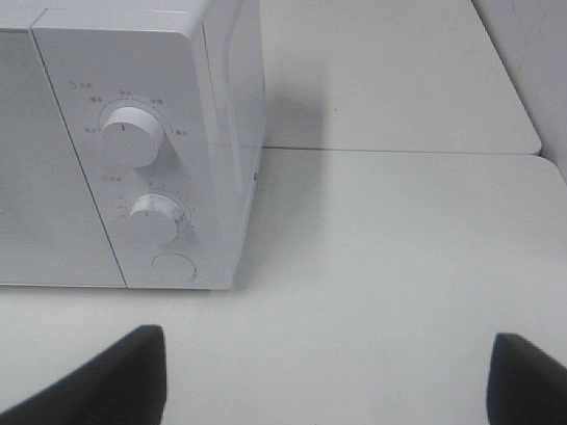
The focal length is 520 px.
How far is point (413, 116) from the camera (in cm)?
70.7
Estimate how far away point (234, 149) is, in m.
0.445
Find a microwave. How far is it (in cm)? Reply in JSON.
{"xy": [132, 99], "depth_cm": 33.5}
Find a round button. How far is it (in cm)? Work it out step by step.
Pixel: (132, 135)
Edge pixels: (118, 164), (144, 112)
Apparent size = √((144 − 118)² + (164 − 112)²) = 58 px
Actual size ≈ 4.0 cm
Depth = focal length × actual size ÷ apparent size = 520 × 4.0 ÷ 58 = 35.9 cm
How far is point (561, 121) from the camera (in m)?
0.628
